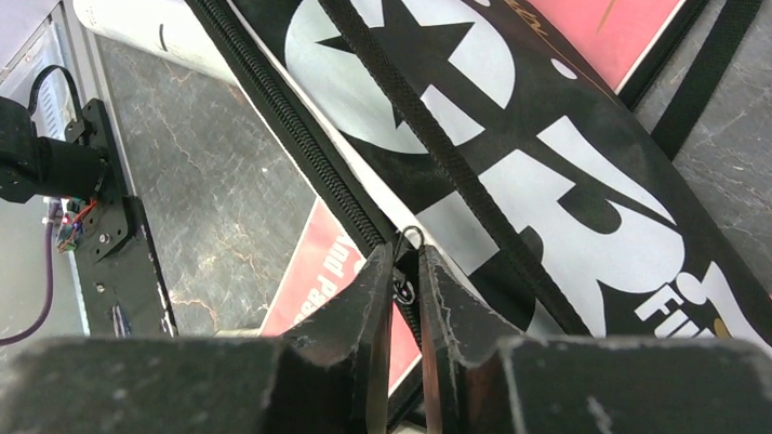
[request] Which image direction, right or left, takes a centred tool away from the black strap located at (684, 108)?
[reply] left
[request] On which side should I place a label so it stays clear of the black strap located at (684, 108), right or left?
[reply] left
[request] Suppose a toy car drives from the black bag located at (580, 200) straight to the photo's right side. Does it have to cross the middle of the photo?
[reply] no
